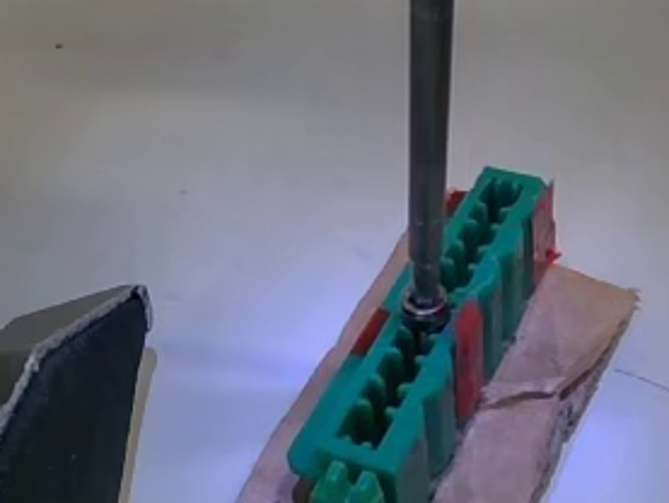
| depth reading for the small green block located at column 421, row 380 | 90 mm |
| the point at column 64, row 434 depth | 79 mm |
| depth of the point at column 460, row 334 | 94 mm |
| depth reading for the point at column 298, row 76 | 148 mm |
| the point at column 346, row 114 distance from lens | 141 mm |
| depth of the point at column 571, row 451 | 102 mm |
